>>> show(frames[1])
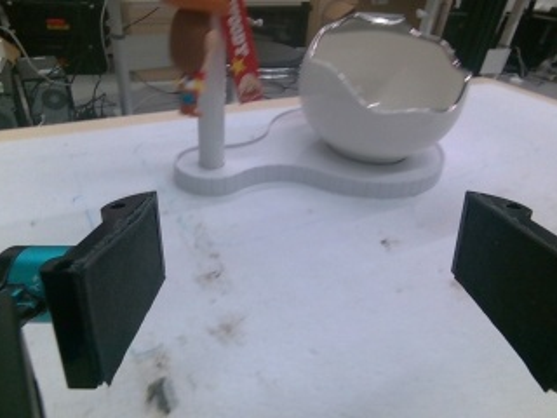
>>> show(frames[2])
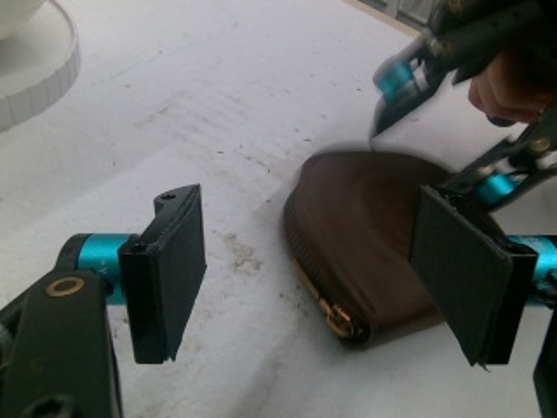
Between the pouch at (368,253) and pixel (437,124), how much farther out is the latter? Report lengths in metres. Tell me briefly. Something like 0.158 m.
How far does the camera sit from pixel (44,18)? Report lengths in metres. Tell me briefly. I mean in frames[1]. Close to 2.189 m.
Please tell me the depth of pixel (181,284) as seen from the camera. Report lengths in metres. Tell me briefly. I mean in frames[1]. 0.209 m.
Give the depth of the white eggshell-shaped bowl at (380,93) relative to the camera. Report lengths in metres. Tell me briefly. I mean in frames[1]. The white eggshell-shaped bowl at (380,93) sits about 0.371 m away.
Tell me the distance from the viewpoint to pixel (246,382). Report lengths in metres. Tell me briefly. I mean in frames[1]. About 0.165 m from the camera.
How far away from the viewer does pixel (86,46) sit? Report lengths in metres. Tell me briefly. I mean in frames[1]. I'd say 2.331 m.
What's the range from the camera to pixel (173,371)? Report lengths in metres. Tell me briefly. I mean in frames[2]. Its depth is about 0.119 m.
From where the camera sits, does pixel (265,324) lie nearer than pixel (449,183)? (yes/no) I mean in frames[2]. Yes
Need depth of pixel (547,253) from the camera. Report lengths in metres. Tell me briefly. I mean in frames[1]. Estimated at 0.072 m.
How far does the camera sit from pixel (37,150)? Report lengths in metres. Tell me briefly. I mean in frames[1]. I'd say 0.318 m.
